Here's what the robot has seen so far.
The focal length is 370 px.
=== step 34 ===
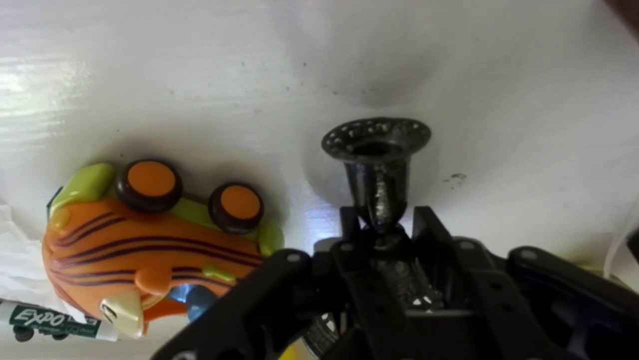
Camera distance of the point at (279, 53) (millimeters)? Around 143 mm.
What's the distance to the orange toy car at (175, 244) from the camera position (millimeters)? Around 173 mm.
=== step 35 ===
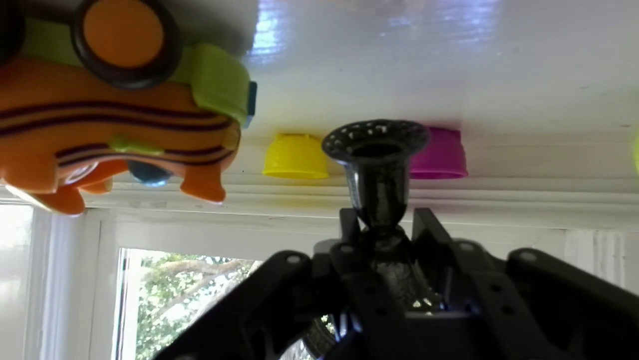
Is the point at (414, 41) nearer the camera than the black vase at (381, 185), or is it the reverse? The point at (414, 41).
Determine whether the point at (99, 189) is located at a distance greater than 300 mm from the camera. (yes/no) No.
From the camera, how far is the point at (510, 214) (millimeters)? Around 295 mm.
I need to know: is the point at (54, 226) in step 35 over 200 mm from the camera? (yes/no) Yes.
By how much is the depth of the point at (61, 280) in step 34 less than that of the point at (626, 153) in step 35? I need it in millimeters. 120 mm.
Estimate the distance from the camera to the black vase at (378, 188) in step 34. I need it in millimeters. Around 168 mm.
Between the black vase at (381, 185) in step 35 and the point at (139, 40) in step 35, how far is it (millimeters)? Around 111 mm.
